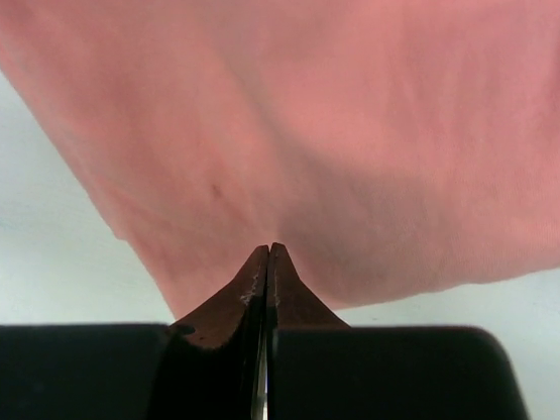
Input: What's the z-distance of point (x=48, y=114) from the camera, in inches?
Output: 6.7 in.
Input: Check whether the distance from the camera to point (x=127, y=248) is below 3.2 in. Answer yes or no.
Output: No.
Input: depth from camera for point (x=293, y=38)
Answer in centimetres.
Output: 14.5 cm.
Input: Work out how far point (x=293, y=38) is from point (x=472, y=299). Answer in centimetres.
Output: 14.3 cm.
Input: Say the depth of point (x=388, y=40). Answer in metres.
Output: 0.140 m.
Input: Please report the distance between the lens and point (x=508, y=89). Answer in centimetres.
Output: 13.9 cm.
